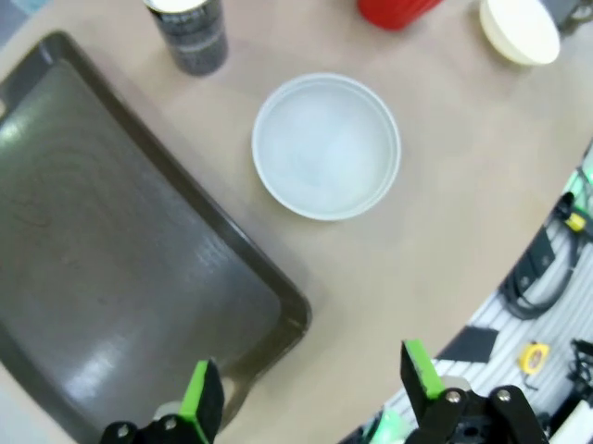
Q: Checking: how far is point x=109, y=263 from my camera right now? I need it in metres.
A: I'd estimate 0.258m.
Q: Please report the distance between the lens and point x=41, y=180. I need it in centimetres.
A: Roughly 24.1cm from the viewpoint.
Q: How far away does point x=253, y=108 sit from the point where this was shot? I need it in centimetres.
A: Maybe 28.2cm.
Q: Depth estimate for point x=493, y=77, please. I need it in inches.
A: Roughly 13.5in from the viewpoint.
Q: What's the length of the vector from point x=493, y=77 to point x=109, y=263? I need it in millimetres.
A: ~477mm
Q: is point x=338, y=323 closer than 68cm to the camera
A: Yes
